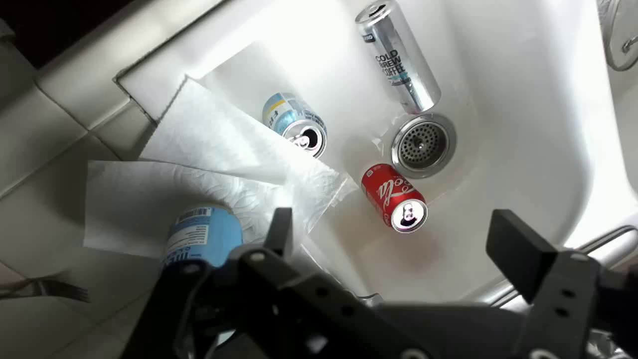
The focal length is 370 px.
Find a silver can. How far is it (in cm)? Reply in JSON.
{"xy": [398, 60], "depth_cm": 49.3}
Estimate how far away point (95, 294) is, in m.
0.39
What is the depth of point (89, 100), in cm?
29.2
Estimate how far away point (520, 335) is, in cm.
7.5
